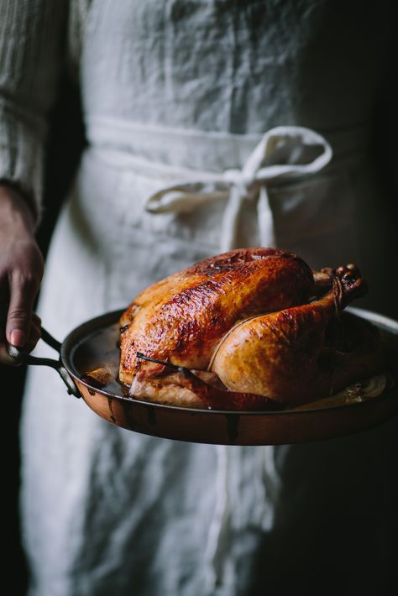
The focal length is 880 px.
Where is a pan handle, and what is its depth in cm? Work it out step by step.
Location: (45, 361)
Edges: (7, 343), (80, 394)
Apparent span = √((80 - 7)² + (394 - 343)²) = 89 px
Physical span ≈ 7.5 cm
Distance = focal length · physical span / apparent span = 880 · 7.5 / 89 = 74.2 cm
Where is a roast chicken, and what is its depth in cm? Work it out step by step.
Location: (247, 333)
Edges: (121, 343), (370, 326)
Apparent span = √((370 - 121)² + (343 - 326)²) = 250 px
Physical span ≈ 20.7 cm
Distance = focal length · physical span / apparent span = 880 · 20.7 / 250 = 72.9 cm
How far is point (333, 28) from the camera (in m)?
1.06
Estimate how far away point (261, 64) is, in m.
1.07
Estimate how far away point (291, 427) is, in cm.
68.1
